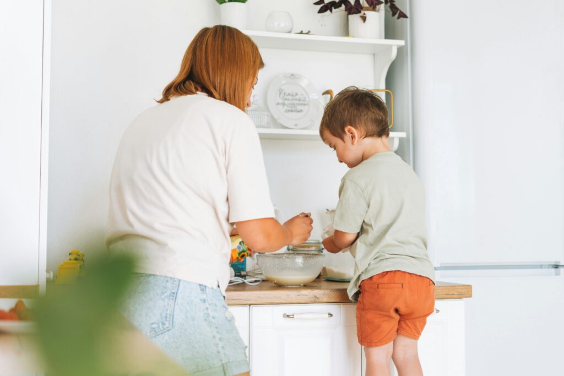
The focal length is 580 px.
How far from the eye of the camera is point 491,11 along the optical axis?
223cm

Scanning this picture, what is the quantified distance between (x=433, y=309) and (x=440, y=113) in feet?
2.76

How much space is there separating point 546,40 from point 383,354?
1.45 m

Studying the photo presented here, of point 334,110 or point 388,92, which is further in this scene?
point 388,92

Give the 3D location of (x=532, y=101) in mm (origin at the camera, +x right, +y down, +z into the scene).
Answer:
(956, -332, 2232)

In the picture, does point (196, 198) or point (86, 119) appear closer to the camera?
point (196, 198)

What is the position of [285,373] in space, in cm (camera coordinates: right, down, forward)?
(1, 52, 163)

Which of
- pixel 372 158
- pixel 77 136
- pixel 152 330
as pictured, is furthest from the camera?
pixel 77 136

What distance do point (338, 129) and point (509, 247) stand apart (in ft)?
3.07

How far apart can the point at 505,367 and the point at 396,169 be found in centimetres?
106

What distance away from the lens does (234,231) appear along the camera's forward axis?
1.53m

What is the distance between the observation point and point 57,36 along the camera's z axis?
6.77 feet

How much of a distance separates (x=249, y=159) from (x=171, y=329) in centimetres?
35

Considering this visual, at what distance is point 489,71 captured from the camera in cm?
220

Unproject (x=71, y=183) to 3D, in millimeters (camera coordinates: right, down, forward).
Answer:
(-739, -16, 2057)

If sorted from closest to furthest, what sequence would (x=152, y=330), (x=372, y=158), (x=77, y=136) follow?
(x=152, y=330)
(x=372, y=158)
(x=77, y=136)

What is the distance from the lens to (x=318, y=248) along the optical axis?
192cm

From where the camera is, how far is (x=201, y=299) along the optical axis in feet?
3.61

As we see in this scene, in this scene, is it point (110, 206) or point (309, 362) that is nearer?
point (110, 206)

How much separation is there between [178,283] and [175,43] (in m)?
1.31

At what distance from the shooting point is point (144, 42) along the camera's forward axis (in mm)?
2135

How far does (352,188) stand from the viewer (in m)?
1.58

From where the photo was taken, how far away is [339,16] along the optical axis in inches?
91.8
